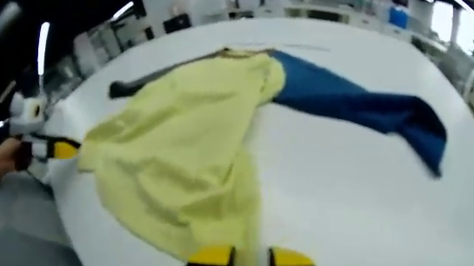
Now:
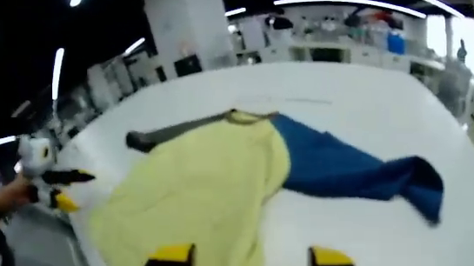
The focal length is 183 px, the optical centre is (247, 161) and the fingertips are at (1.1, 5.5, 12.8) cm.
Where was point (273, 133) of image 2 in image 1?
[268, 63]
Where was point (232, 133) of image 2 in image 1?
[225, 65]
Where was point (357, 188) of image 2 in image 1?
[352, 112]
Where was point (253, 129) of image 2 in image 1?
[247, 61]
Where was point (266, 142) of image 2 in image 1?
[260, 70]
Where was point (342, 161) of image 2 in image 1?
[338, 88]
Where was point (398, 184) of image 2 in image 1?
[397, 121]
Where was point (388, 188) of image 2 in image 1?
[386, 121]
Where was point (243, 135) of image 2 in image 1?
[237, 65]
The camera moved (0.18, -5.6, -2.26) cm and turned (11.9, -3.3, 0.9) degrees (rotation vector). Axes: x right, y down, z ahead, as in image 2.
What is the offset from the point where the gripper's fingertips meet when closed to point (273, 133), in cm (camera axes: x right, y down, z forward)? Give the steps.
In image 1: (268, 63)
Lens distortion: too large to triangulate
Depth ≈ 32.3 cm
Right of the camera = (x − centre x) × depth / focal length = (273 − 247) × 32.3 / 183 = 4.6 cm
Down from the camera = (y − centre y) × depth / focal length = (133 − 161) × 32.3 / 183 = -4.9 cm
Offset = (right, down, depth) − fingertips = (4.6, -4.9, 32.3) − (1.1, 5.5, 12.8) = (3.5, -10.4, 19.5) cm
Between the fingers? no
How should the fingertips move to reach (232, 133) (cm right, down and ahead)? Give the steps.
In image 1: (225, 65)
Lens distortion: too large to triangulate
Depth ≈ 36.5 cm
Right of the camera = (x − centre x) × depth / focal length = (232 − 247) × 36.5 / 183 = -3.0 cm
Down from the camera = (y − centre y) × depth / focal length = (133 − 161) × 36.5 / 183 = -5.6 cm
Offset = (right, down, depth) − fingertips = (-3.0, -5.6, 36.5) − (1.1, 5.5, 12.8) = (-4.1, -11.1, 23.7) cm
Between the fingers? no
